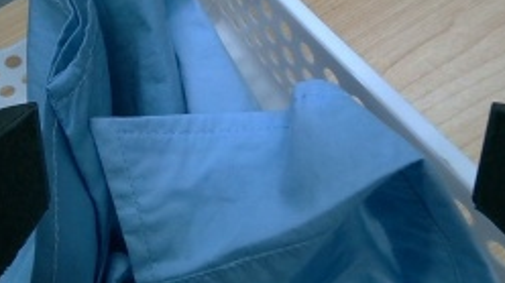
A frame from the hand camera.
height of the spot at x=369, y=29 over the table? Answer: Its height is 0.0 inches.
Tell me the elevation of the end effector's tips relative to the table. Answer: I'd estimate 3.6 inches.
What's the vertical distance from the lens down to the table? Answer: It's 7.5 inches up.
